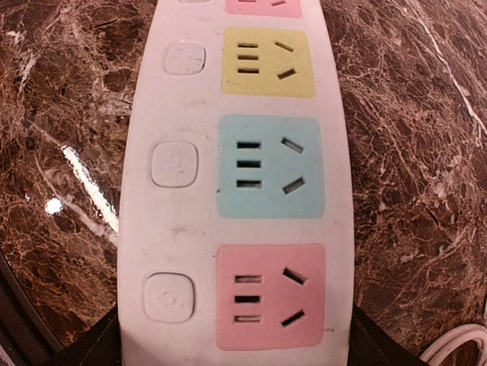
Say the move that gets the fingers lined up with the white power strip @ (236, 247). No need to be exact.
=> Left: 0.00 m, up: 0.04 m.
